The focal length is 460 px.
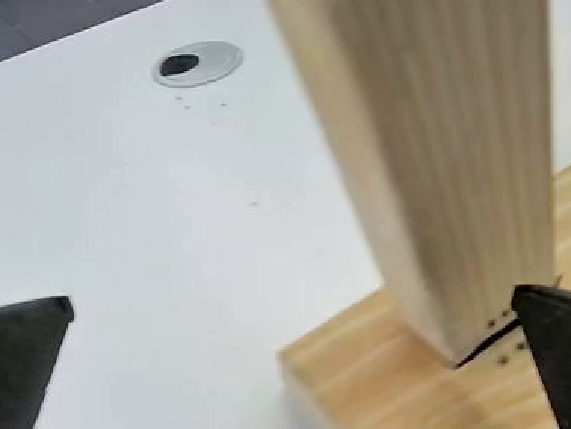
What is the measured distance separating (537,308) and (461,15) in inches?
2.09

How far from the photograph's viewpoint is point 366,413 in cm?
12.2

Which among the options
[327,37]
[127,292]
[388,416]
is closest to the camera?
[327,37]

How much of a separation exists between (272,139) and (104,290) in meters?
0.124

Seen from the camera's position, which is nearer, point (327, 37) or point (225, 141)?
point (327, 37)

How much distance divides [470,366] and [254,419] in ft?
0.219

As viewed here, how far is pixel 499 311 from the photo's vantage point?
123 millimetres

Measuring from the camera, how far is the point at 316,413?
128 mm

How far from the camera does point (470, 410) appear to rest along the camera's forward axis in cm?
11.7

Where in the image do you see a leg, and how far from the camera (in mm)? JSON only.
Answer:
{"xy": [411, 97], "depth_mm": 86}

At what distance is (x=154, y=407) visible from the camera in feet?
0.478

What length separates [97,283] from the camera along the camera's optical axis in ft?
0.640

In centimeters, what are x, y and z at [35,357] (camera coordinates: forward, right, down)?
(7.8, -4.5, 2.6)

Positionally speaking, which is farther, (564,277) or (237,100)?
(237,100)

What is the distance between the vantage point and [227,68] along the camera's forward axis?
332 millimetres

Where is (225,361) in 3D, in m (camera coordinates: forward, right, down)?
(0.155, -0.021, 0.052)

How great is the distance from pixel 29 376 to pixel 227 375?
3.30 inches

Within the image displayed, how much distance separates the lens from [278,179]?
0.770 feet
